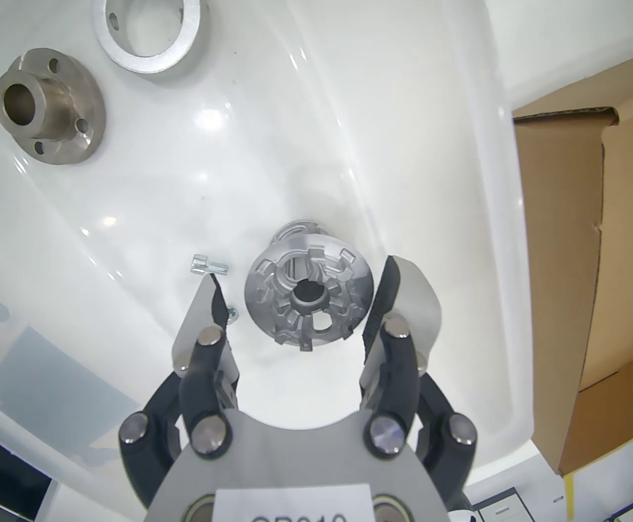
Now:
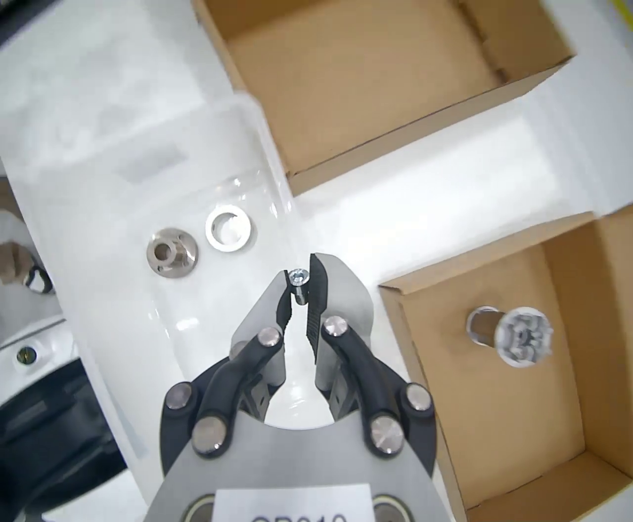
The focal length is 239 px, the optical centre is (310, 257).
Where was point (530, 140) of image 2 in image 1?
out of view
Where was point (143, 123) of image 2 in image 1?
out of view
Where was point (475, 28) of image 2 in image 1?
out of view
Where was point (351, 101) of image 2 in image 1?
out of view
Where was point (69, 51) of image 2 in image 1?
out of view
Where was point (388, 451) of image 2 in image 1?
on the gripper
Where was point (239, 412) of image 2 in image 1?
on the gripper
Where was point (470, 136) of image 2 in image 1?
out of view
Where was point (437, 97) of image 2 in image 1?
out of view
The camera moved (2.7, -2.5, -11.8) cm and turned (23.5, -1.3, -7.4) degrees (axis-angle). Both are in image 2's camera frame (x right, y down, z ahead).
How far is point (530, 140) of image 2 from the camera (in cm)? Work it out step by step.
Match in image 1: out of view, so can't triangulate
Depth ≈ 26.9 cm
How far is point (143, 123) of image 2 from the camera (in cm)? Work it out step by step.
Match in image 1: out of view, so can't triangulate
Depth ≈ 26.3 cm
